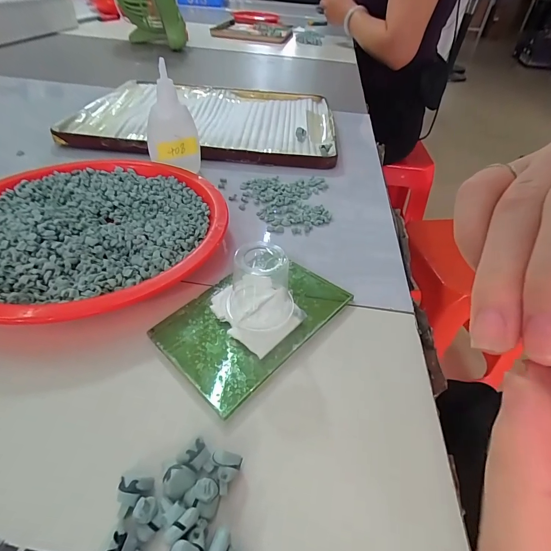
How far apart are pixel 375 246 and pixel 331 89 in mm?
741

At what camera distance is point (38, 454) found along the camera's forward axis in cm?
13.6

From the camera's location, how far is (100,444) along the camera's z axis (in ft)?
0.463

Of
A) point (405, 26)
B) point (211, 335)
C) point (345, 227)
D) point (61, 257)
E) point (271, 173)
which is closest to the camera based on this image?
point (211, 335)

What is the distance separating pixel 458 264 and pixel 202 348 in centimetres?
69.4

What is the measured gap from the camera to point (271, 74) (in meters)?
0.806

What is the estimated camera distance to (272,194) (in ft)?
0.985

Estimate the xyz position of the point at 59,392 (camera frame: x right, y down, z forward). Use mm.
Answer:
(-99, 54, 154)

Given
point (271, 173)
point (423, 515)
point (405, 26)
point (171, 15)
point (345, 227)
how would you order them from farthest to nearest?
1. point (405, 26)
2. point (171, 15)
3. point (271, 173)
4. point (345, 227)
5. point (423, 515)

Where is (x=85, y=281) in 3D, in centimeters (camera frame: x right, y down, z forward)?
(-10.8, 0.3, 19.1)

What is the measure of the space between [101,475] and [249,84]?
2.908 ft

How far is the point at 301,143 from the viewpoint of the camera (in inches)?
15.17

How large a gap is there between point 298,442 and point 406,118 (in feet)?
3.685

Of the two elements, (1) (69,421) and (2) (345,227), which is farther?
(2) (345,227)

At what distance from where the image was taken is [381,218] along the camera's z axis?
0.930 feet

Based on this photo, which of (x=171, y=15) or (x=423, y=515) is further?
(x=171, y=15)

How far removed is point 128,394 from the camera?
15.6 centimetres

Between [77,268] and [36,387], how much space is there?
2.87 inches

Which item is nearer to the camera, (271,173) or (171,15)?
(271,173)

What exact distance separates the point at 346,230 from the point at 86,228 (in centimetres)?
19.1

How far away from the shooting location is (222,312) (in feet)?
0.616

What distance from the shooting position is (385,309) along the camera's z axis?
0.677 feet

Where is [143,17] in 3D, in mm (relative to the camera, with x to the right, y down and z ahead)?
(-286, -558, 727)
